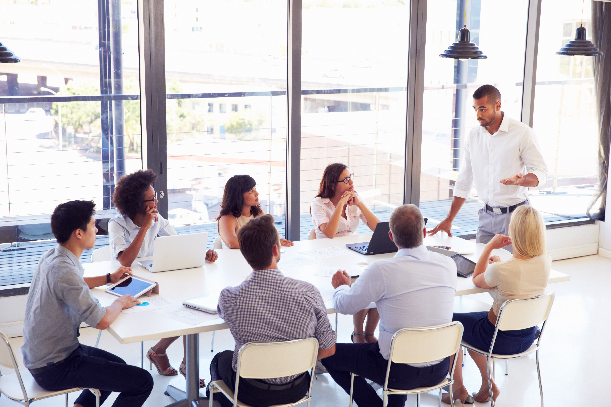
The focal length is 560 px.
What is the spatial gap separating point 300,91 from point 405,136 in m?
1.10

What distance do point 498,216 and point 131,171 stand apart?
2598 mm

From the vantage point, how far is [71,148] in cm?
382

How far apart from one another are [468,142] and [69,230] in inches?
110

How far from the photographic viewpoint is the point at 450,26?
190 inches

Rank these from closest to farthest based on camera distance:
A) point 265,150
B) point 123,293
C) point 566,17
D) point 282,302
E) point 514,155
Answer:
point 282,302 < point 123,293 < point 514,155 < point 265,150 < point 566,17

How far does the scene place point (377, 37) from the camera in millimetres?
4570

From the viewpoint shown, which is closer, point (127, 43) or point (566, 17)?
point (127, 43)

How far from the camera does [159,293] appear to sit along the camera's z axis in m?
2.51

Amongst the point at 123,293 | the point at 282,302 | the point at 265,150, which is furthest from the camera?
the point at 265,150

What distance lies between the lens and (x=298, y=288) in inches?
82.2

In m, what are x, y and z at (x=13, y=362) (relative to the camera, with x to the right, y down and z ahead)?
(-1.12, 0.61, 2.13)

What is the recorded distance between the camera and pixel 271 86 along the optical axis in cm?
429

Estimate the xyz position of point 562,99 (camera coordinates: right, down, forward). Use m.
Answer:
(2.53, -1.03, 5.47)

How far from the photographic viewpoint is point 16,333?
368 cm

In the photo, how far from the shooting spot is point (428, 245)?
330cm

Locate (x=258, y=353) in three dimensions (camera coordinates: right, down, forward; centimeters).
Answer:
(-17, 55, 202)

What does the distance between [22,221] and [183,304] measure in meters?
2.00

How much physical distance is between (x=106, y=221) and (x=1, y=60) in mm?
1592

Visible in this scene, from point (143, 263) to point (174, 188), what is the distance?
1.32 m

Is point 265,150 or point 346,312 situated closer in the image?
point 346,312

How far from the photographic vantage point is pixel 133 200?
3.05 metres

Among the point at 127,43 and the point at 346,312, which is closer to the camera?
the point at 346,312
